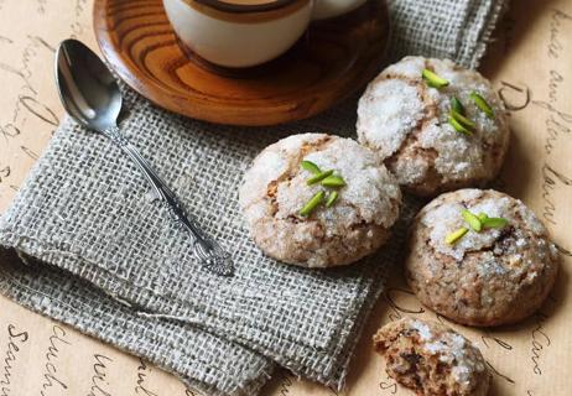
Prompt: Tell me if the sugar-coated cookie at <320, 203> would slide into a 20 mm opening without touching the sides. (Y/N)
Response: N

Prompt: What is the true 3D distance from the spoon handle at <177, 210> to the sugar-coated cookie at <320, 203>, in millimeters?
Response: 57 mm

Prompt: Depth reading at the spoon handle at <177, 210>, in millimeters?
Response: 494 mm

